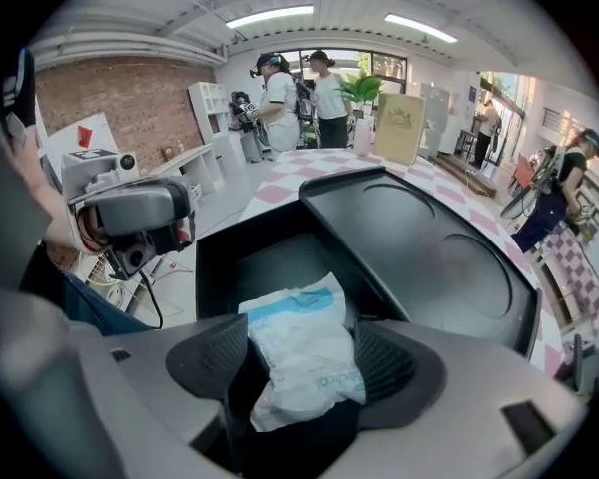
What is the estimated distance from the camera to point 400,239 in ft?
0.363

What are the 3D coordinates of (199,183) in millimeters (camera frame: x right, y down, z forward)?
(-1624, -920, 2093)

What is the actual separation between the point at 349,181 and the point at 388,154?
42.4cm

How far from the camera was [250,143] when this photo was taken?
9.713 ft

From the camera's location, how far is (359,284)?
11.1 centimetres

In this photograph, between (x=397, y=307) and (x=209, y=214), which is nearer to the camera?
(x=397, y=307)

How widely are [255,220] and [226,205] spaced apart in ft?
6.755

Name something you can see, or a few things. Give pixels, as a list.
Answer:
- packet (303, 355)

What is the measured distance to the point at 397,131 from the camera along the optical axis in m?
0.375

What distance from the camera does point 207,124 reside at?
222.4cm

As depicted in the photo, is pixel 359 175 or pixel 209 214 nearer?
pixel 359 175

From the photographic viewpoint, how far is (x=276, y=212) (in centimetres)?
17.4

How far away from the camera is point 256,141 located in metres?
2.945

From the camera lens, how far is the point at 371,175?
18.8 cm

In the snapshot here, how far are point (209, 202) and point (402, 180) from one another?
2460mm

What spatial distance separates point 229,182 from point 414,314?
3.000 metres

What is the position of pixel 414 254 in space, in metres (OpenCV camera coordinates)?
(0.088, 0.012, 0.098)
